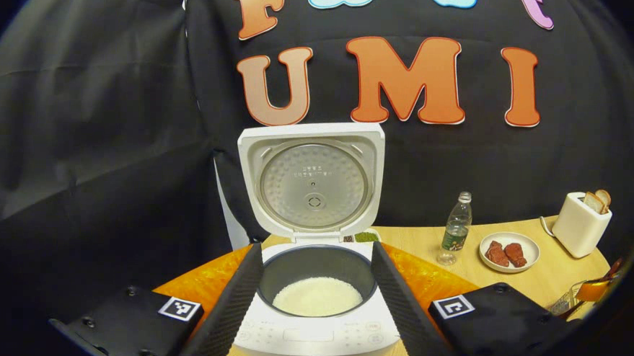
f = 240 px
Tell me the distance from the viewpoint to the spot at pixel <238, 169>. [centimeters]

approximately 106.9 centimeters

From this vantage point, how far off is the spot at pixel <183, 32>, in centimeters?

approximately 76.5 centimeters

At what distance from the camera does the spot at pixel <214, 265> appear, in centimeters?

approximately 11.5 centimeters

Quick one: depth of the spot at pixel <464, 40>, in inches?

approximately 18.5 inches

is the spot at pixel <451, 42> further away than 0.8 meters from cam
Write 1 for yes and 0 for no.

0

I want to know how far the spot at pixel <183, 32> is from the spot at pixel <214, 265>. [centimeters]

approximately 122.0 centimeters

